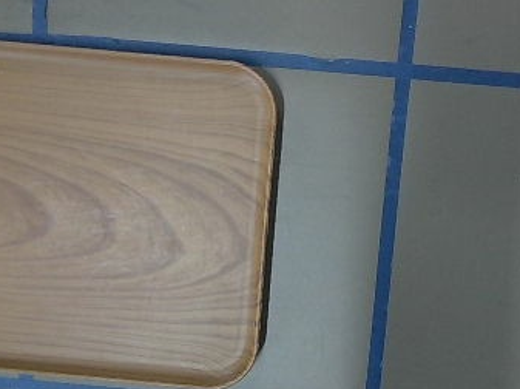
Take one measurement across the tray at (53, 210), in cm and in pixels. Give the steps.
True size ≈ 22.5 cm
Edge pixels: (31, 371), (60, 48)
Apparent size = √((60 − 31)² + (371 − 48)²) = 324 px
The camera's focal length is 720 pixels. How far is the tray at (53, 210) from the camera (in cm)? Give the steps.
Distance from the camera = focal length × true size ÷ apparent size = 720 × 22.5 ÷ 324 = 50.0 cm
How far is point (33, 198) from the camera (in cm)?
48.7
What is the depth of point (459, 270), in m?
0.491
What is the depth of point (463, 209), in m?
0.486
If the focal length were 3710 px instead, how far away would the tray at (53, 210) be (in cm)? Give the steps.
Distance from the camera = focal length × true size ÷ apparent size = 3710 × 22.5 ÷ 324 = 257.6 cm
